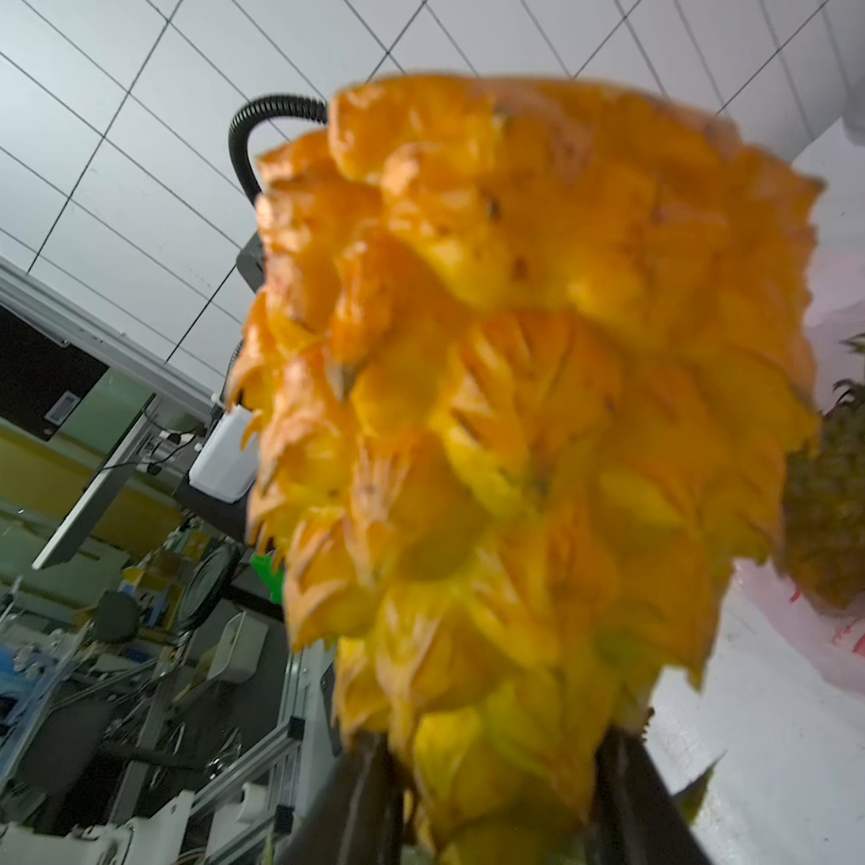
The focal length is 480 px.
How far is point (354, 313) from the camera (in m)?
0.061
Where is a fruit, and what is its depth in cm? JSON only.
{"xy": [528, 411], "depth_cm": 5.8}
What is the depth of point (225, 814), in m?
0.739
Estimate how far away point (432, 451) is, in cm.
6.1
